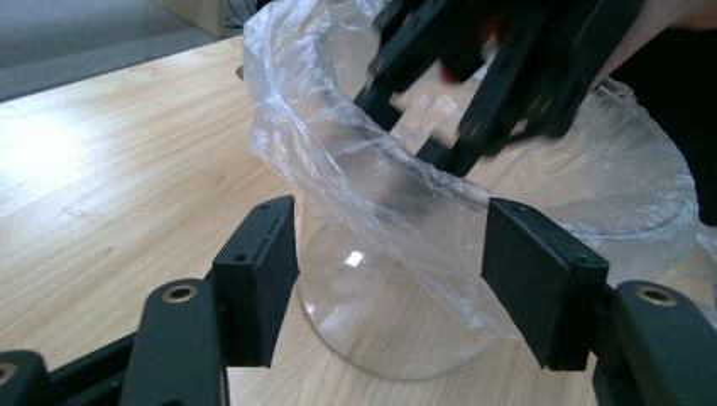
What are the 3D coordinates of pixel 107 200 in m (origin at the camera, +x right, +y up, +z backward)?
(-0.182, 0.002, -0.263)

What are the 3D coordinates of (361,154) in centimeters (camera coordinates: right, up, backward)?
(0.1, 1.8, -13.8)

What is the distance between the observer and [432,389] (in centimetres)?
22.3

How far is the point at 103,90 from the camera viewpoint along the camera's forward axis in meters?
0.35

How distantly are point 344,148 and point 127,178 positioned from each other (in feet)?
0.73

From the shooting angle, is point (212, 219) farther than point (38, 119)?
No

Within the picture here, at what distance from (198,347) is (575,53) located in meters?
0.12

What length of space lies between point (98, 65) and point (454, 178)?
1778 millimetres

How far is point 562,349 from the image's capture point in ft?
0.24

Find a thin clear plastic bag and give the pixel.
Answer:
(333, 156)

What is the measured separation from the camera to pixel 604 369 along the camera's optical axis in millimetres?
66

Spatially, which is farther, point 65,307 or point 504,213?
point 65,307

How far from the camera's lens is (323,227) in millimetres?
290

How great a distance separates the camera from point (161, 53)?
1609mm

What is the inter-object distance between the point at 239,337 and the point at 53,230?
0.24m

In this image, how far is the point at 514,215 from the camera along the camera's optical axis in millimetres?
87

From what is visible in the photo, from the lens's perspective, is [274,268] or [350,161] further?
[350,161]

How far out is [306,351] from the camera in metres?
0.22
